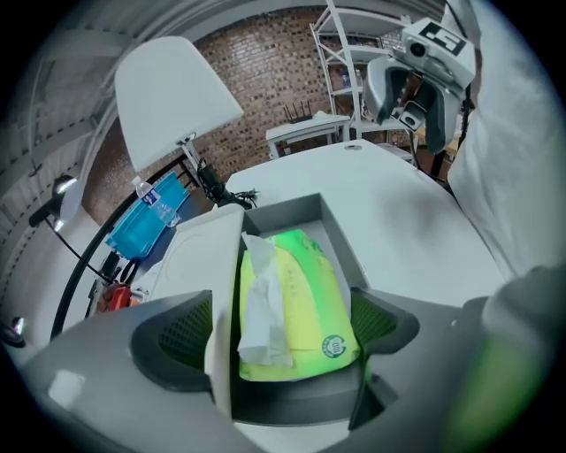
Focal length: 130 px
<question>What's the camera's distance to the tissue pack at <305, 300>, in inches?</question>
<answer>The camera sees the tissue pack at <305, 300> at a depth of 3.6 in.</answer>
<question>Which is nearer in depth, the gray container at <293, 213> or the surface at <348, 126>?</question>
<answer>The gray container at <293, 213> and the surface at <348, 126> differ in depth, and the closer of them is the gray container at <293, 213>.</answer>
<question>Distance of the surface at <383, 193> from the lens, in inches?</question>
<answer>The depth of the surface at <383, 193> is 9.3 in.</answer>
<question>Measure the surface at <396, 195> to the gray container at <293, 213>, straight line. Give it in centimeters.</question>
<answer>The gray container at <293, 213> lies at a distance from the surface at <396, 195> of about 22.0 cm.</answer>
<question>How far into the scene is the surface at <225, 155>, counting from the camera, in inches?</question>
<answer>The surface at <225, 155> lies at roughly 74.5 in from the camera.</answer>
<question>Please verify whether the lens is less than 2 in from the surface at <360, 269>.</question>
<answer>No</answer>
